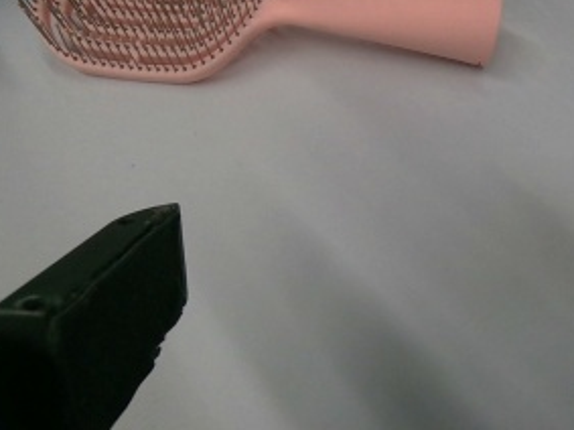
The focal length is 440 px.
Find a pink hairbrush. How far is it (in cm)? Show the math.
Position in the image: (147, 13)
Edges: (27, 13), (499, 13)
Span in the image = 499 − 27 = 472 px
Physical span ≈ 22.2 cm
Depth = focal length × physical span ÷ span in the image = 440 × 22.2 ÷ 472 = 20.7 cm
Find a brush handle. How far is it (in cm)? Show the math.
Position in the image: (435, 23)
Edges: (270, 25), (495, 29)
Span in the image = √((495 − 270)² + (29 − 25)²) = 225 px
Physical span ≈ 9.8 cm
Depth = focal length × physical span ÷ span in the image = 440 × 9.8 ÷ 225 = 19.2 cm
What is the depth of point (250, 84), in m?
0.205
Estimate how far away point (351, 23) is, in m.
0.191
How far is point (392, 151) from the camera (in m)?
0.180
